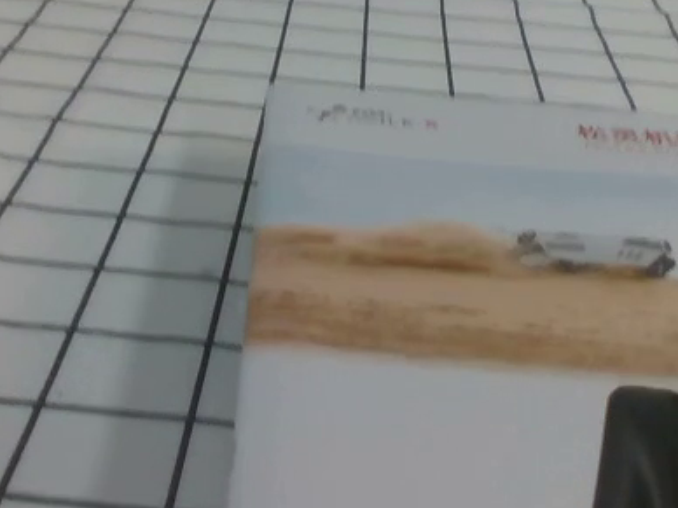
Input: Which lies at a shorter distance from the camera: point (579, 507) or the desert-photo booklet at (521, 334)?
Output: point (579, 507)
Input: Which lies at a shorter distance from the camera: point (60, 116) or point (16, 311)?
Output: point (16, 311)
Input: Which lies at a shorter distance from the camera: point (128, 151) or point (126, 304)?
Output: point (126, 304)
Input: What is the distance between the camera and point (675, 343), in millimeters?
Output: roughly 319 millimetres
